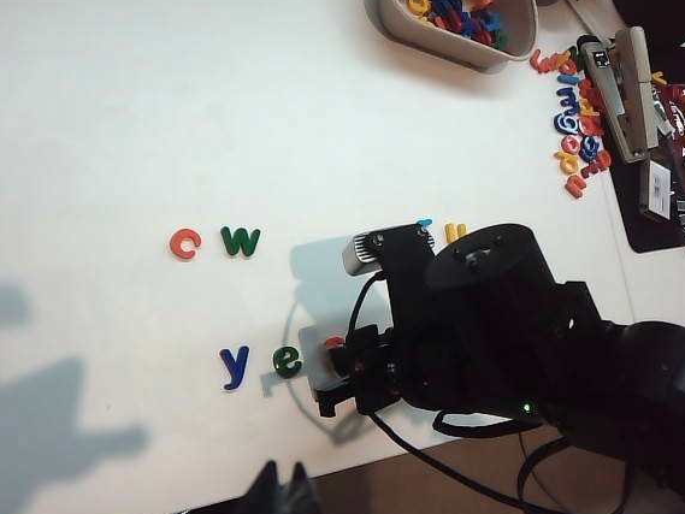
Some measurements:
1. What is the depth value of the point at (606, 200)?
About 67.0 centimetres
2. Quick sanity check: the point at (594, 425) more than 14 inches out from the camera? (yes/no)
No
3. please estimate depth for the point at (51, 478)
About 36.9 centimetres
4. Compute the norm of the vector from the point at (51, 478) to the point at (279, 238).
About 24.4 centimetres
